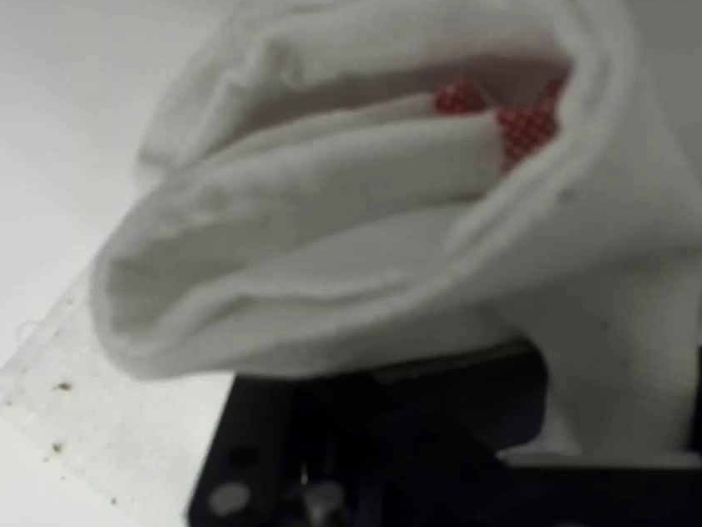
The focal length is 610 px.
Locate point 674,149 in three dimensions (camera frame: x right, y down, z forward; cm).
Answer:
(7.0, -2.5, 12.7)

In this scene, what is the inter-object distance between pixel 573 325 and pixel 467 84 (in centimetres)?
5.6

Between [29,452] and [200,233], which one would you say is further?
[29,452]

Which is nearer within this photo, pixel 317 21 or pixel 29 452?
pixel 317 21

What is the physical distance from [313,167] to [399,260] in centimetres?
2.7

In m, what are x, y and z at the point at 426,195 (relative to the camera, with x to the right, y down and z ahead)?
(0.016, -0.014, 0.129)

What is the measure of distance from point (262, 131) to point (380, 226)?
0.111 ft

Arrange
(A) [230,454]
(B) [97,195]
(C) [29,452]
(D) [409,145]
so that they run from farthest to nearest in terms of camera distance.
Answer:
(C) [29,452] → (B) [97,195] → (D) [409,145] → (A) [230,454]

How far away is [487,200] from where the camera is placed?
12.4 cm

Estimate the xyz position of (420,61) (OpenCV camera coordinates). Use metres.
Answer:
(0.015, -0.044, 0.130)

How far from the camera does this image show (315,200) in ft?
0.43

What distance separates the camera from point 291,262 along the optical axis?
5.36 inches

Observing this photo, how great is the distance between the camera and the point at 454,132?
123 mm

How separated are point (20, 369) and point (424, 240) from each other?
14.0 centimetres

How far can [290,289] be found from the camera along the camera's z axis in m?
0.13

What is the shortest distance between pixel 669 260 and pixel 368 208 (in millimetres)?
67

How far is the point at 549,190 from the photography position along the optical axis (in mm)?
120

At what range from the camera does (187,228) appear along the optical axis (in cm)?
14.0

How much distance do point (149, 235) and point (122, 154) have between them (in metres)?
0.04

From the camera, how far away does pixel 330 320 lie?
0.13m

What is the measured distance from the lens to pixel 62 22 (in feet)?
0.52

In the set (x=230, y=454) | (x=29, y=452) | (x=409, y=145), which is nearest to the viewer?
(x=230, y=454)

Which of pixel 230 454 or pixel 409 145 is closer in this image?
pixel 230 454
